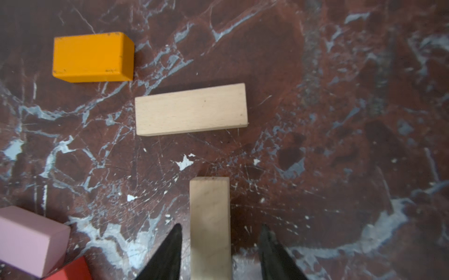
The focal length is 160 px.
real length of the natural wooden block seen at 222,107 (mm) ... 74
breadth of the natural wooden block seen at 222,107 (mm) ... 26
